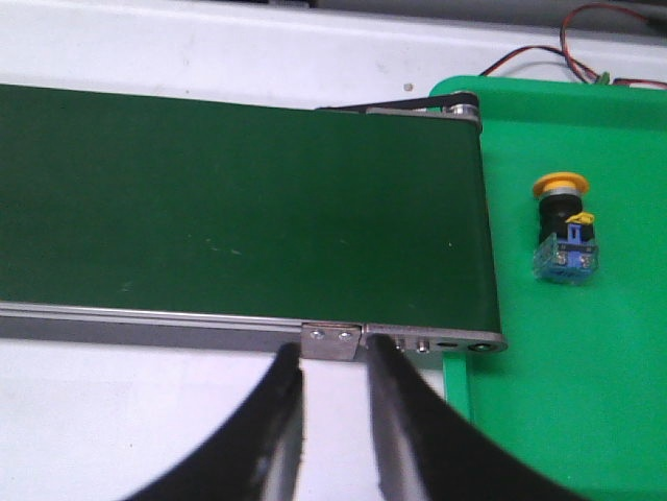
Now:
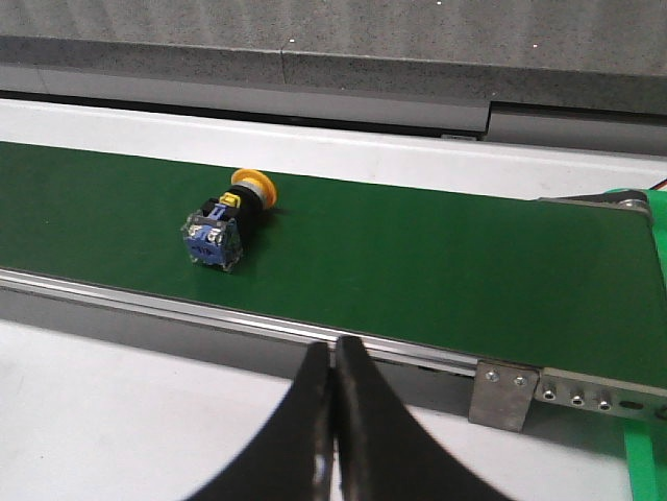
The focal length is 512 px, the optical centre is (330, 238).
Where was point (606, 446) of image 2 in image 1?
[429, 362]
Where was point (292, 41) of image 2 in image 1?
out of view
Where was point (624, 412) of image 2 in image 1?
[441, 348]
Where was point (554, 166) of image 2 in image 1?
[392, 42]
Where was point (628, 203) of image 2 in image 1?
[459, 108]
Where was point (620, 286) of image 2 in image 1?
[444, 215]
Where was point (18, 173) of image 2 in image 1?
out of view
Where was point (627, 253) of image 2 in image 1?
[453, 173]
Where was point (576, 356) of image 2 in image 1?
[398, 305]
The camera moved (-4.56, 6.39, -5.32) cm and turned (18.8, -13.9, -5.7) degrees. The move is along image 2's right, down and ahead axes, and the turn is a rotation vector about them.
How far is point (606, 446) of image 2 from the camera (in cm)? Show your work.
Match in image 1: (429, 362)
Lens distortion: small
Corrected for the turn = (429, 362) rotated by (-18.8, 13.9, 5.7) degrees = (570, 605)
Parallax in y = 605 − 446 = 159 px
Pixels from centre = 605 − 238 = 367 px
Depth = (focal length × move down − pixels from centre × move ahead) / parallax = (512 × 6.39 − 367 × (-5.32)) / 159 = (3271.68 − (-1952.44)) / 159 = 5224.12 / 159 = 32.9 cm
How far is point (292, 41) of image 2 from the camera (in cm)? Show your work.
Match in image 1: out of view, so can't triangulate
Depth by eye ≈ 56.8 cm
